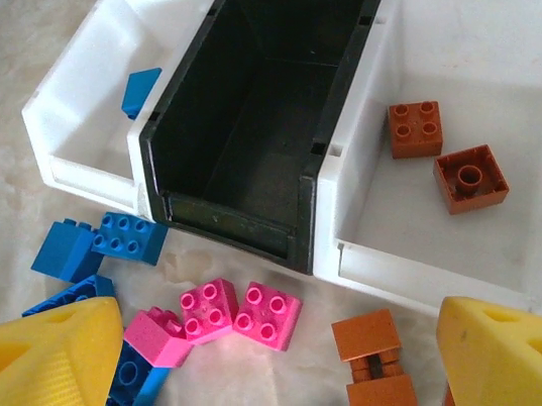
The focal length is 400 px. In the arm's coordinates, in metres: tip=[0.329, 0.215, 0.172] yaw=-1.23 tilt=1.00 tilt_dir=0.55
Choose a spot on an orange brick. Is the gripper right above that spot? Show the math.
Orange brick: pixel (370, 344)
Spot straight below the gripper: (359, 357)
Gap right in the image ≈ 0.006 m
Gap up in the image ≈ 0.005 m
Image right, in the arm's axes = (cos(yaw), sin(yaw)) = (cos(-1.23), sin(-1.23)) = (0.334, -0.942)
Image up, in the arm's axes = (-sin(yaw), cos(yaw)) = (0.942, 0.334)
Move = gap right × image right + gap up × image up = 0.006 × (0.334, -0.942) + 0.005 × (0.942, 0.334) = (0.007, -0.004) m
Goal = tip + move = (0.329, 0.215) + (0.007, -0.004) = (0.336, 0.211) m
Length of the move = √(0.007² + (-0.004)²) = 0.008 m
Lined up (within 0.02 m)? 0.008 < 0.02, so yes
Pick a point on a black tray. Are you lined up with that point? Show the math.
Black tray: pixel (232, 218)
Spot straight below the gripper: (359, 357)
Gap right in the image ≈ -0.067 m
Gap up in the image ≈ 0.079 m
Image right, in the arm's axes = (cos(yaw), sin(yaw)) = (cos(-1.23), sin(-1.23)) = (0.334, -0.942)
Image up, in the arm's axes = (-sin(yaw), cos(yaw)) = (0.942, 0.334)
Move = gap right × image right + gap up × image up = -0.067 × (0.334, -0.942) + 0.079 × (0.942, 0.334) = (0.052, 0.090) m
Goal = tip + move = (0.329, 0.215) + (0.052, 0.090) = (0.381, 0.305) m
Length of the move = √(0.052² + 0.090²) = 0.104 m
Lined up (within 0.02 m)? 0.104 ≥ 0.02, so no
